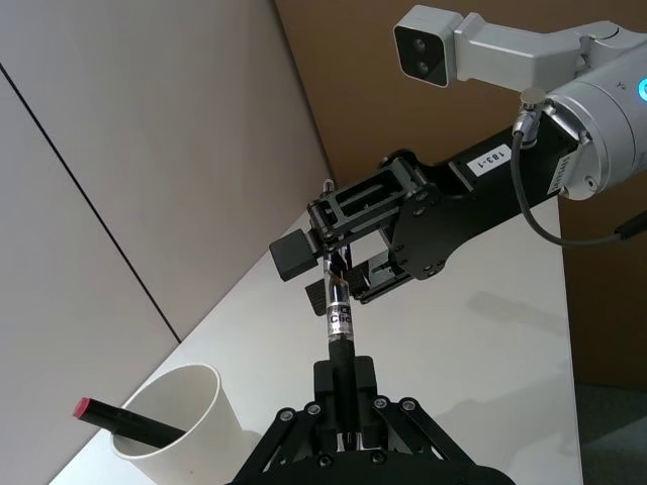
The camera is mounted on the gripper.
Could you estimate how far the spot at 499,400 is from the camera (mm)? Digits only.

345

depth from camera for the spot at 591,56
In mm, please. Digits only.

224

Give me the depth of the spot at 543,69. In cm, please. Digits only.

22.6

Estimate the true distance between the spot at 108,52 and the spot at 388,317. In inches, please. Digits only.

19.2

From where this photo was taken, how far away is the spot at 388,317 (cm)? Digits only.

48.6

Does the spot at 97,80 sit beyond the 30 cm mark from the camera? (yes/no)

yes

